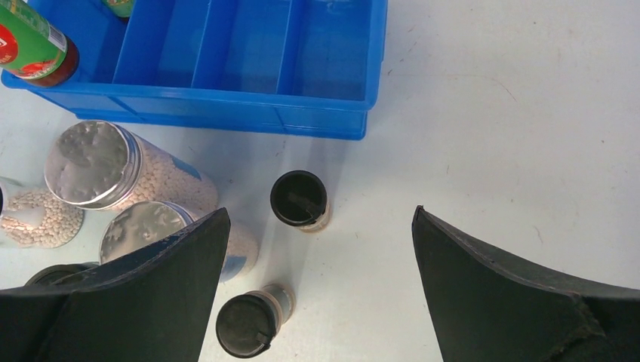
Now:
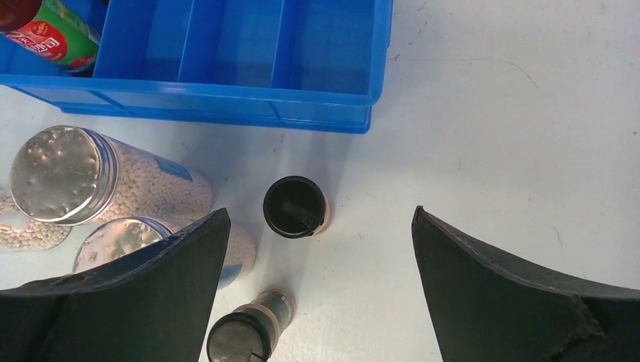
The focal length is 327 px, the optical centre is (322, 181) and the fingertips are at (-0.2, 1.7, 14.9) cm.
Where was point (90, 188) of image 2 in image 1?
[118, 175]
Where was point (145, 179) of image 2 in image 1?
[162, 172]
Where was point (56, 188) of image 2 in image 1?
[87, 174]
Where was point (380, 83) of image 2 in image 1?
[375, 92]
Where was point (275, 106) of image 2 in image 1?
[279, 113]
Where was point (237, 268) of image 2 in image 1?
[242, 260]
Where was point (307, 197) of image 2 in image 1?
[311, 189]
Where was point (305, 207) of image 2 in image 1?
[308, 197]
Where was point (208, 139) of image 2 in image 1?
[215, 144]
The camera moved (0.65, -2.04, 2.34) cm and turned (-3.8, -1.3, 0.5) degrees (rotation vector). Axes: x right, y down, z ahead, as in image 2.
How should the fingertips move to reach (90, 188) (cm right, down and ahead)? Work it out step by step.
In image 1: (118, 175)
Lens distortion: small
With the camera's turn undone = (118, 175) rotated by (3.8, 1.3, -0.5) degrees = (127, 155)
Parallax in x = 127 - 90 = 37 px
Pixels from centre = 127 - 322 = -195 px
Depth = (focal length × move right - pixels from centre × move ahead) / parallax = (327 × 0.65 - (-195) × 2.34) / 37 = (212.55 - (-456.3)) / 37 = 668.85 / 37 = 18.1 cm
Right of the camera ≈ -13.1 cm
Down from the camera ≈ 0.4 cm
Offset = (right, down, depth) - fingertips = (-13.1, 0.4, 18.1) - (-0.2, 1.7, 14.9) = (-12.9, -1.3, 3.2) cm
If I closed now, would that point be between the fingertips? no
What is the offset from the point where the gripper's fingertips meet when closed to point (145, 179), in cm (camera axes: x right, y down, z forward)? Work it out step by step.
In image 1: (162, 172)
Lens distortion: small
With the camera's turn undone = (162, 172) rotated by (3.8, 1.3, -0.5) degrees = (170, 152)
Parallax in y = 152 - 179 = -27 px
Pixels from centre = 152 - 181 = -29 px
Depth = (focal length × move down - pixels from centre × move ahead) / parallax = (327 × (-2.04) - (-29) × 2.34) / (-27) = (-667.08 - (-67.86)) / (-27) = -599.22 / (-27) = 22.2 cm
Right of the camera ≈ -12.2 cm
Down from the camera ≈ -0.1 cm
Offset = (right, down, depth) - fingertips = (-12.2, -0.1, 22.2) - (-0.2, 1.7, 14.9) = (-12.0, -1.8, 7.3) cm
If I closed now, would that point be between the fingertips? no
